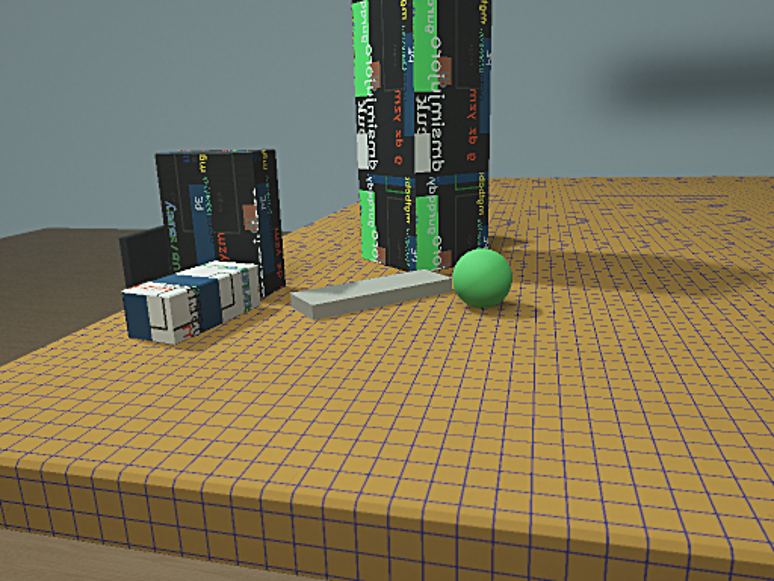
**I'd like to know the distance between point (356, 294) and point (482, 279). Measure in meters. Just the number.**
0.076

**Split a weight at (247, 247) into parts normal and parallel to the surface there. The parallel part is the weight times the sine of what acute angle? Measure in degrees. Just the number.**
90

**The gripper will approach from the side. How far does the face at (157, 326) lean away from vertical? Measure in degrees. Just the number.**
0

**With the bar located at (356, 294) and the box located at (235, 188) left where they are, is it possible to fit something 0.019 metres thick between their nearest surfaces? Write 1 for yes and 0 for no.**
1

